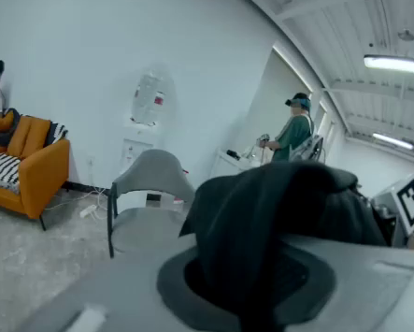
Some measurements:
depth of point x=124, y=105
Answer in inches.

approx. 51.1 in

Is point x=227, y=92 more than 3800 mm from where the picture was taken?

no

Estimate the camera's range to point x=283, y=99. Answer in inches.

approx. 91.0 in

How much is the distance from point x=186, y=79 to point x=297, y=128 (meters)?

approx. 1.387 m

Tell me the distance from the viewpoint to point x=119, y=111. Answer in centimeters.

approx. 129.7 cm

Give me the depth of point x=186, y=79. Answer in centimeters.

approx. 142.9 cm

